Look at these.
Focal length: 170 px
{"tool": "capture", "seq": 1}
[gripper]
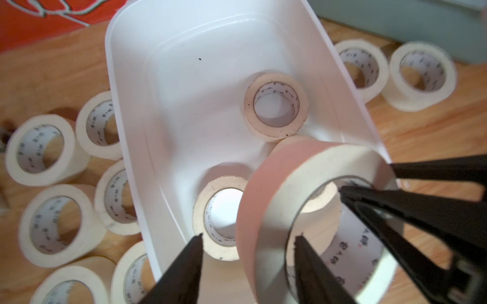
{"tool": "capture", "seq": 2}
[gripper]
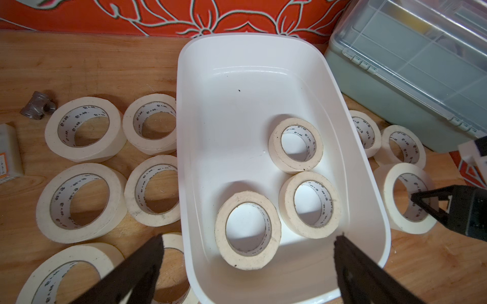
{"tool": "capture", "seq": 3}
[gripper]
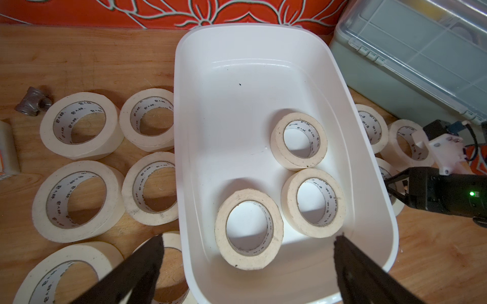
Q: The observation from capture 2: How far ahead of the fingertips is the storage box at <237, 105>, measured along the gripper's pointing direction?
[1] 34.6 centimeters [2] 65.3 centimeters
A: 1
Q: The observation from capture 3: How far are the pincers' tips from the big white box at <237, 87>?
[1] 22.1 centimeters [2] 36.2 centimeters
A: 2
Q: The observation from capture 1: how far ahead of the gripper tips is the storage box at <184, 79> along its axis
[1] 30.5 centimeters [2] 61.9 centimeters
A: 1
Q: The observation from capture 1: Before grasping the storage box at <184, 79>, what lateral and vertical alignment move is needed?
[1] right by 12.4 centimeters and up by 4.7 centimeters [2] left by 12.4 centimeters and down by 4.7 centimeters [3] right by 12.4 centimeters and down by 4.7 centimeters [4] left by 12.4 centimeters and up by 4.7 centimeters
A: 4
